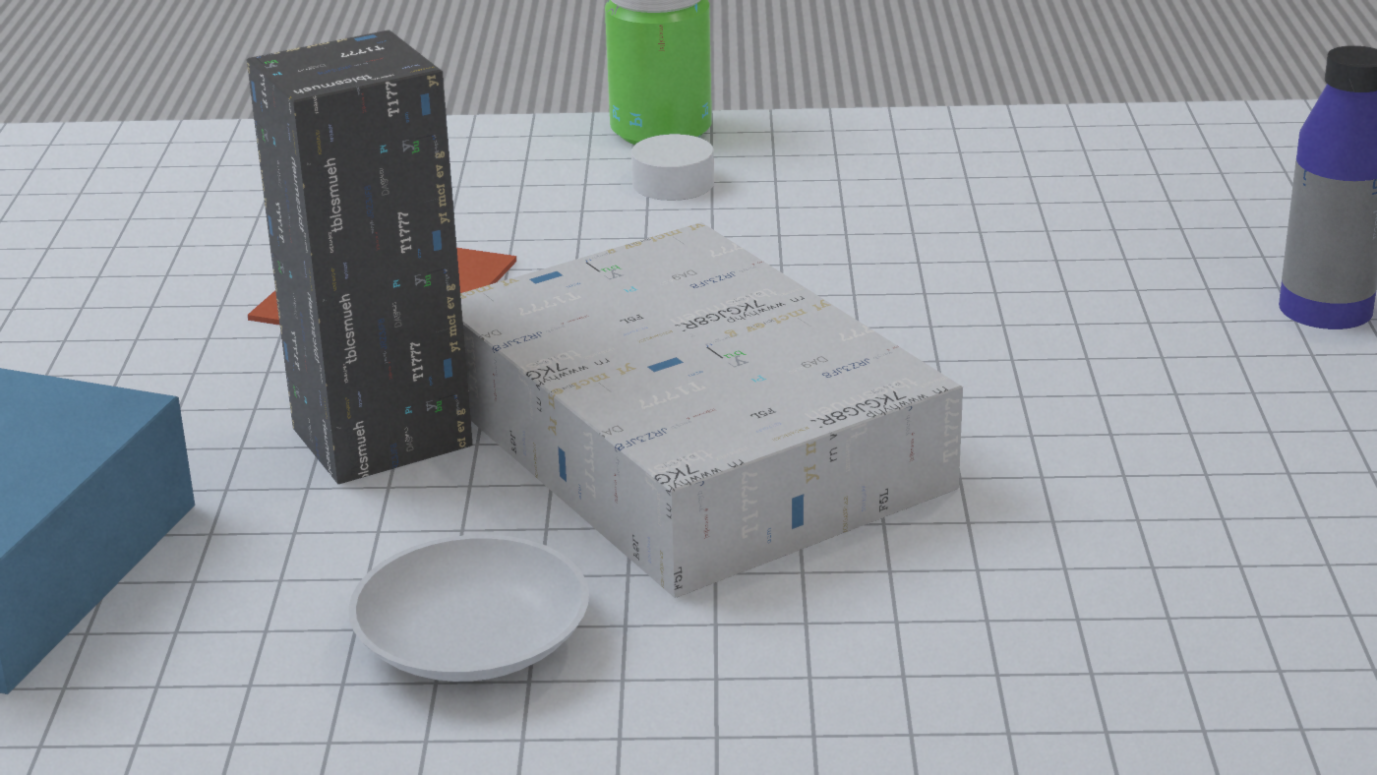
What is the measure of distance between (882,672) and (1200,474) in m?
0.215

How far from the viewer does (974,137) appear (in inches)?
54.10

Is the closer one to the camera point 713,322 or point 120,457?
point 120,457

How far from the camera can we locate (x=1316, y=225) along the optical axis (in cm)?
112.3

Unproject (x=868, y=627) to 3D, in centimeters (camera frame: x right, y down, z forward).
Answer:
(7.5, 10.0, 92.6)

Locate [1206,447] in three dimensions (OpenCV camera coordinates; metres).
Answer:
(0.242, 0.028, 1.047)

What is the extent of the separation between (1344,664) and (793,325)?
296 millimetres

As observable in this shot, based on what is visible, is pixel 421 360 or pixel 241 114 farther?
pixel 241 114

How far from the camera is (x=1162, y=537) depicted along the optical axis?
98.0 centimetres

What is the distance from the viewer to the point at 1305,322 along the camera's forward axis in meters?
1.149

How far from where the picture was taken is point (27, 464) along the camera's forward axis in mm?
942

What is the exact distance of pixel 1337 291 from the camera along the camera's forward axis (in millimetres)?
1135

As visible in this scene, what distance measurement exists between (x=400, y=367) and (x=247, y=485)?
3.61 inches

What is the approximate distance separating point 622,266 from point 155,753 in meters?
0.358

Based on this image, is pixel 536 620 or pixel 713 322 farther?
pixel 713 322

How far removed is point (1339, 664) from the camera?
89.7cm

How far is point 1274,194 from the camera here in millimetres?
1291

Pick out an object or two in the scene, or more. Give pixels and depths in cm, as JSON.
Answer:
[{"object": "bottle", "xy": [1335, 201], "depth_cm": 111.2}]
